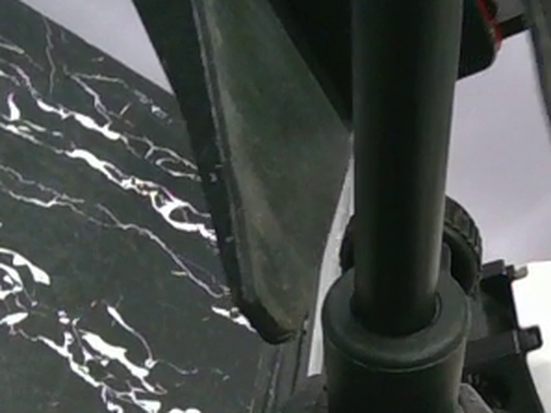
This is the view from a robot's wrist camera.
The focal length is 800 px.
Q1. Can you tell how far the surface at 442,323 is from the camera? Use a full sentence.
A1. Measured from the camera, the surface at 442,323 is 103 millimetres away.

Q2. Assess if the surface at 160,78 is at a larger distance from the camera than the surface at 275,32. Reply YES or NO.
A2. YES

Q3. How far back from the lens is the surface at 28,6? Use a full sentence.
A3. The estimated depth of the surface at 28,6 from the camera is 596 millimetres.

Q4. In this picture, how far from the camera is the surface at 36,273? Use a full sentence.
A4. The photo places the surface at 36,273 at a depth of 441 millimetres.

Q5. What's the camera's distance to the surface at 203,275? Use a full sentence.
A5. The surface at 203,275 lies at roughly 511 millimetres from the camera.

Q6. how far the surface at 203,275 from the surface at 442,323
Use a full sentence.
A6. The distance of the surface at 203,275 from the surface at 442,323 is about 414 millimetres.

Q7. Distance of the surface at 141,363 from the lens? Use a full sentence.
A7. The camera sees the surface at 141,363 at a depth of 437 millimetres.

Q8. What distance separates the surface at 141,363 from the surface at 28,6? Use a full sentence.
A8. The real-world distance between the surface at 141,363 and the surface at 28,6 is approximately 286 millimetres.

